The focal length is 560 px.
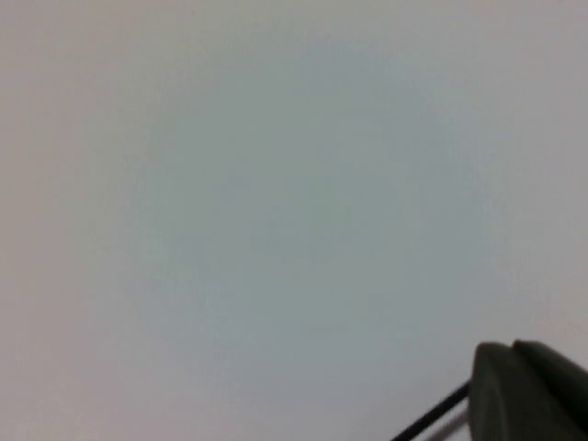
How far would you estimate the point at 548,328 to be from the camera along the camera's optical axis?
0.271 meters

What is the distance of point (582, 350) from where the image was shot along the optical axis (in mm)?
268

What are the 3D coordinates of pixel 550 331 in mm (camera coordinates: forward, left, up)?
(270, -124, -48)

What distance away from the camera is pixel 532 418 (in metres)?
0.086

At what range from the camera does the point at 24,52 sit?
0.351 metres

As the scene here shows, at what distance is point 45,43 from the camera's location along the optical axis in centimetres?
35.1

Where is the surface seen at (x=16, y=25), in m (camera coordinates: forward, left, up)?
(0.356, 0.175, 0.131)

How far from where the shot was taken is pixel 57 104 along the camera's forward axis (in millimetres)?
340

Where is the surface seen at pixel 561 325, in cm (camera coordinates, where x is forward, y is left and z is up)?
(27.1, -13.0, -4.5)

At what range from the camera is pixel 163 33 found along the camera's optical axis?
1.121ft

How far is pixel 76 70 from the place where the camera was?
343 mm

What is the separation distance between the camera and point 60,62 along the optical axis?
346mm
